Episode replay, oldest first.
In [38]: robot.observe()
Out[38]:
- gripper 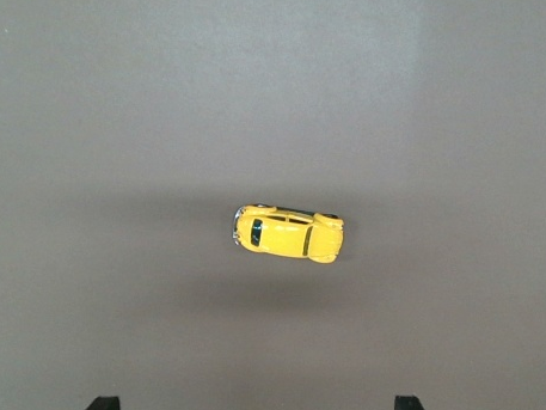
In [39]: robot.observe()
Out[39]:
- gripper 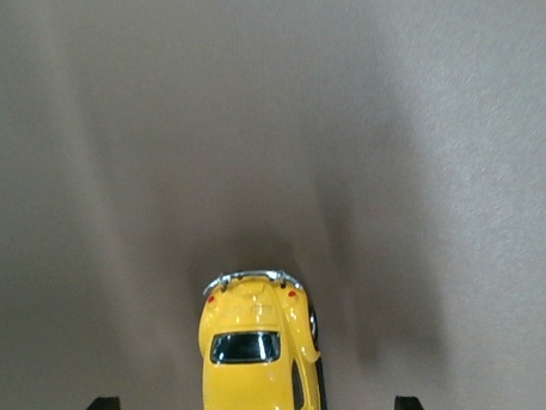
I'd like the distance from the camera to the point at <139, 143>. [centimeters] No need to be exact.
19
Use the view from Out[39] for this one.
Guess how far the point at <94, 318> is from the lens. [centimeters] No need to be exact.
21
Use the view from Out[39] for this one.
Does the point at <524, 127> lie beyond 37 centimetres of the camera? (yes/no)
No.
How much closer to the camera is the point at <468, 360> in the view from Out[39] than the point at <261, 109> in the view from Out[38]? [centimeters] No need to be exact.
28
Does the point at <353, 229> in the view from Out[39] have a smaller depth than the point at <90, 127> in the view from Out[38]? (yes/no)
Yes.
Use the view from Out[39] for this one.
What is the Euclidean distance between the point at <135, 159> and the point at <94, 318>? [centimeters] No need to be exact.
7
